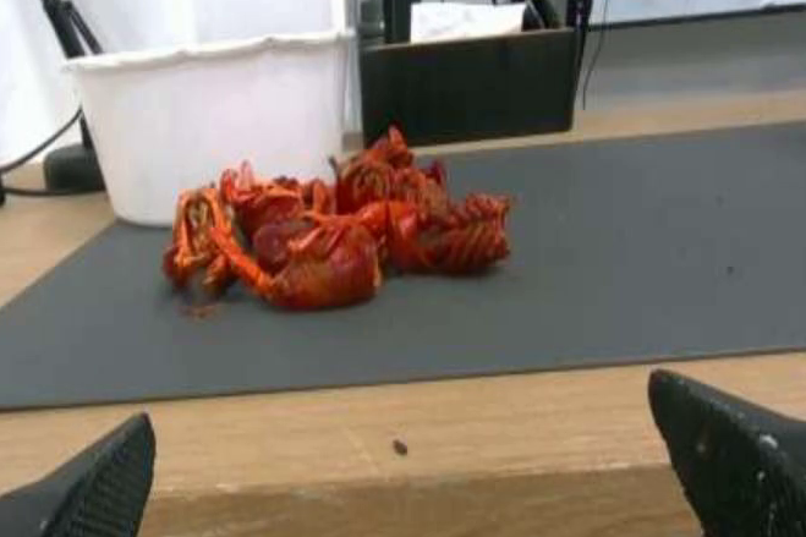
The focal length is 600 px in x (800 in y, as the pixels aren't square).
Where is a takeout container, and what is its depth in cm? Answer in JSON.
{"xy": [179, 114], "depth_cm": 39.5}
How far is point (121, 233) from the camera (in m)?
0.436
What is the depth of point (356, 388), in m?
0.220
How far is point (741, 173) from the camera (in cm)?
41.6
